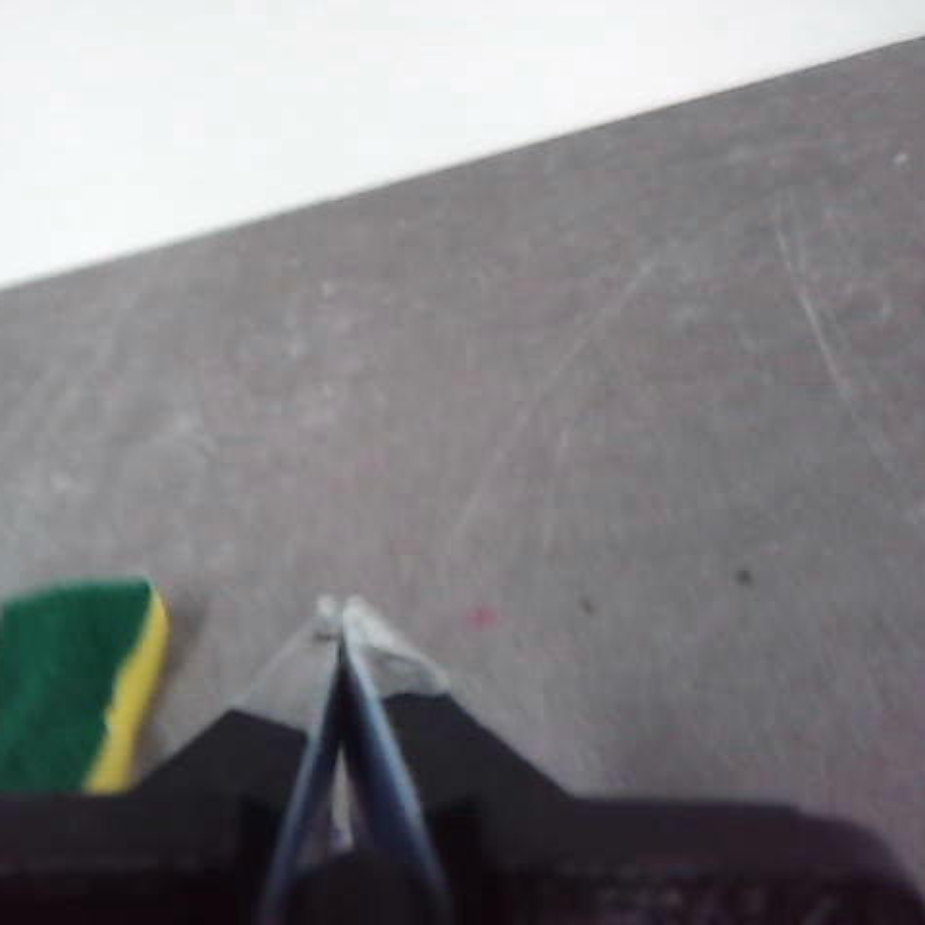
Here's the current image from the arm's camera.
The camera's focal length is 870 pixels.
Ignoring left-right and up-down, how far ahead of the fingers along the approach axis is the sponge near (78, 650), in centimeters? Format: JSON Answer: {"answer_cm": 15.8}
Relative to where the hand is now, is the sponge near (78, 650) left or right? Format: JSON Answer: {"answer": "left"}
